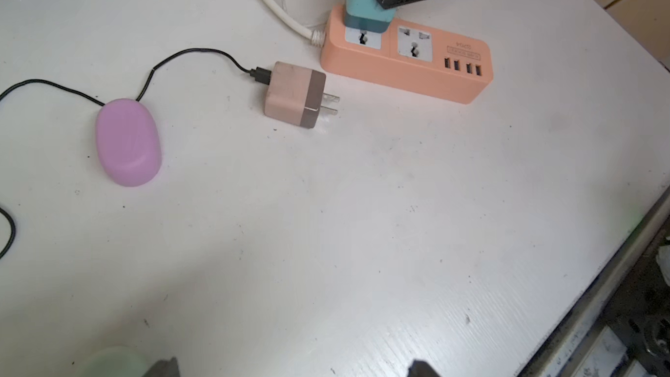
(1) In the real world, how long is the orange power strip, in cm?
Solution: ~15.7 cm.
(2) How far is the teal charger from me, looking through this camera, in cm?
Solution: ~28.0 cm.
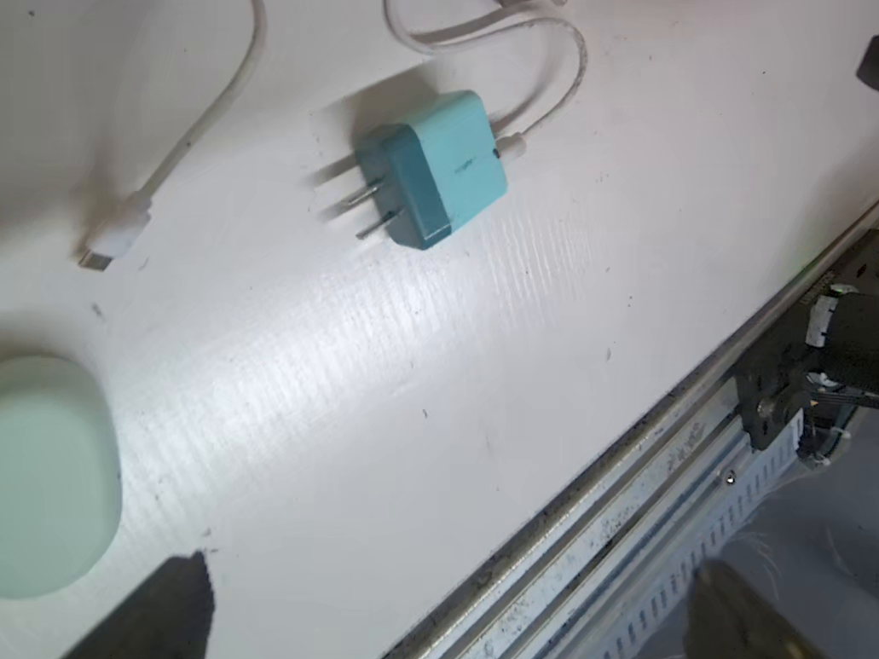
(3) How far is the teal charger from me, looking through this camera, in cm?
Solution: ~19.7 cm.
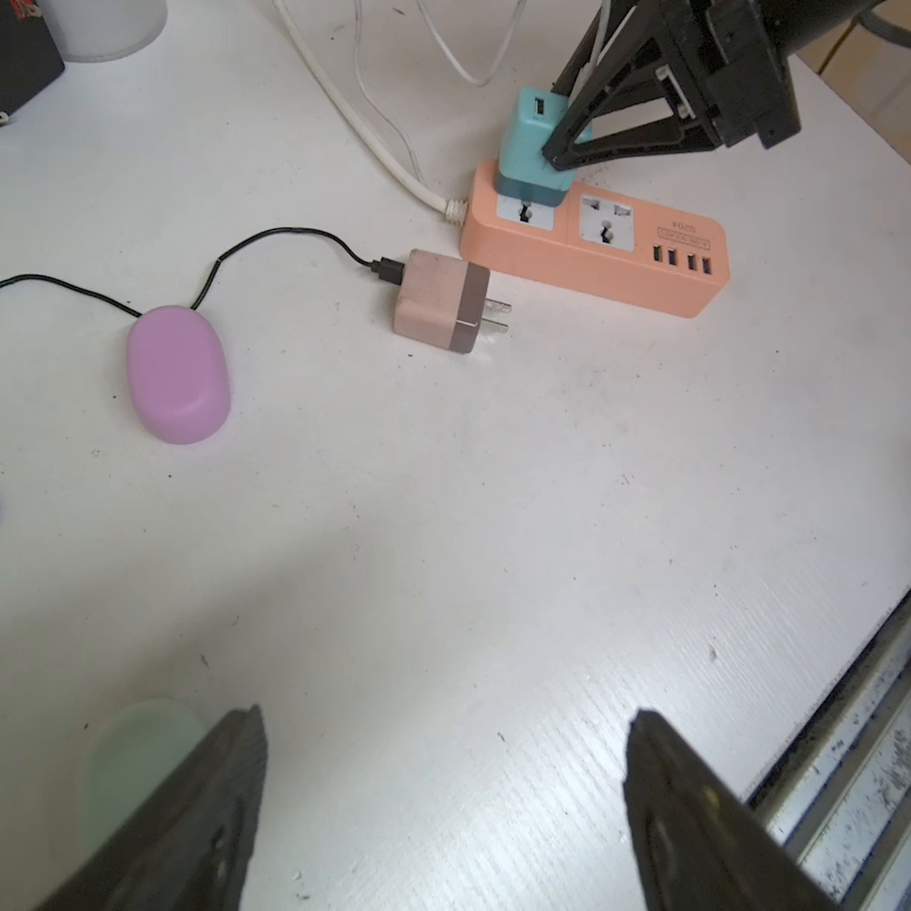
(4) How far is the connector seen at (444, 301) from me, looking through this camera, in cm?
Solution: ~26.9 cm.
